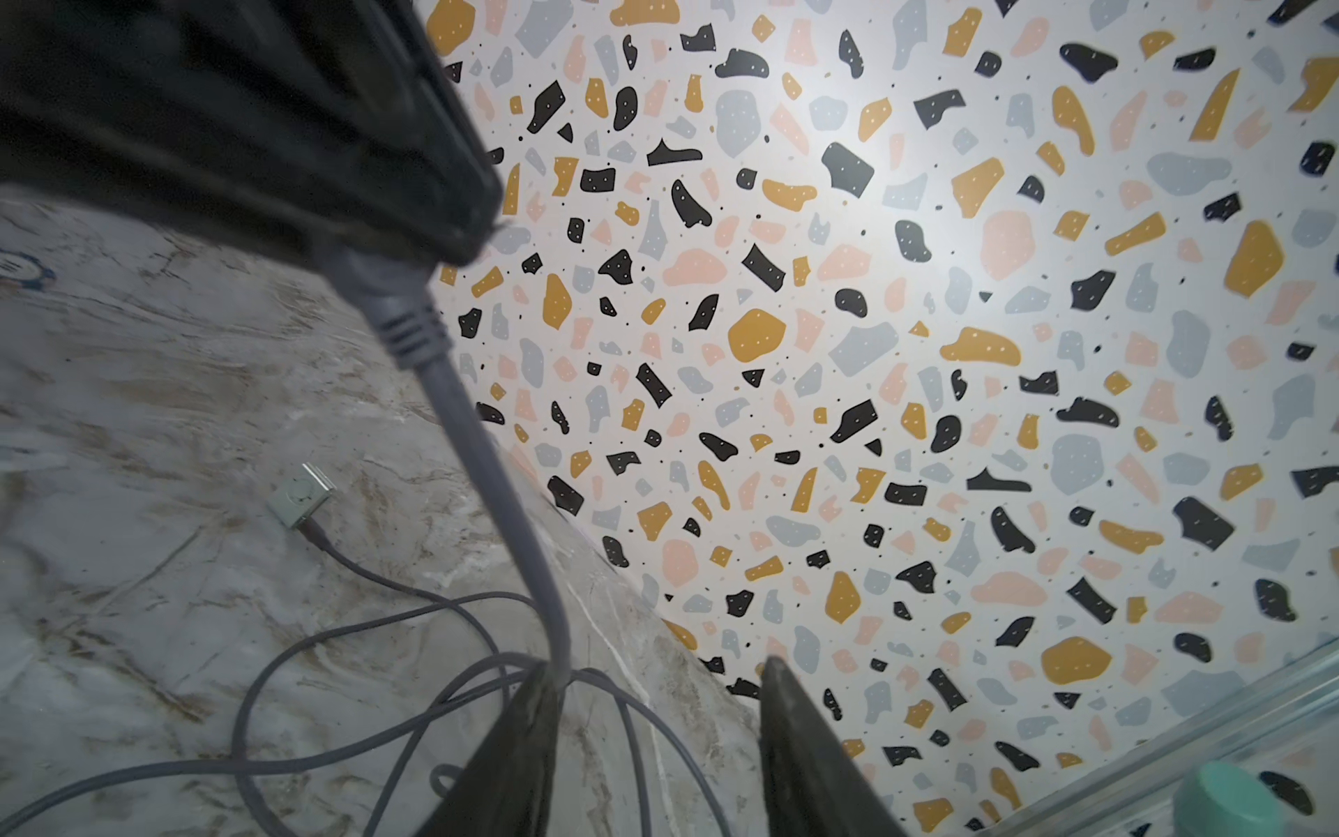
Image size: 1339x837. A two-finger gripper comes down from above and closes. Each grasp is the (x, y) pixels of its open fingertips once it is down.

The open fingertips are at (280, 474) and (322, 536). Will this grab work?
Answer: Yes

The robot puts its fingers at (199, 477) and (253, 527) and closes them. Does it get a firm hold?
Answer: No

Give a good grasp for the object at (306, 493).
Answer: [[270, 483], [318, 529]]

